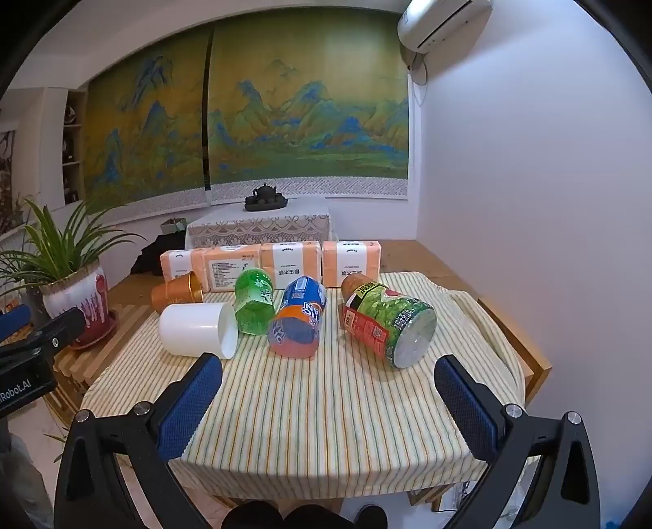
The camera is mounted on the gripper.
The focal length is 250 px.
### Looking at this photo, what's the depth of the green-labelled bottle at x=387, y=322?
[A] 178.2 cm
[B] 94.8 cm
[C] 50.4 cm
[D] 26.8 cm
[D]

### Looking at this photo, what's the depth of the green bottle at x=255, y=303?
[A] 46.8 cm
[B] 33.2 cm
[B]

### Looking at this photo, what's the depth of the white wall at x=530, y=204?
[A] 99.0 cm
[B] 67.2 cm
[B]

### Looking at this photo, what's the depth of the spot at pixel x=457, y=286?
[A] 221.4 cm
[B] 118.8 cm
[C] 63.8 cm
[B]

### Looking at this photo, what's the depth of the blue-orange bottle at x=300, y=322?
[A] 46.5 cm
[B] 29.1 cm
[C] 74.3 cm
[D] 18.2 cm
[B]

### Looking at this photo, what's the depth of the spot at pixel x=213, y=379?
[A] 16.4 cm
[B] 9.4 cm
[B]

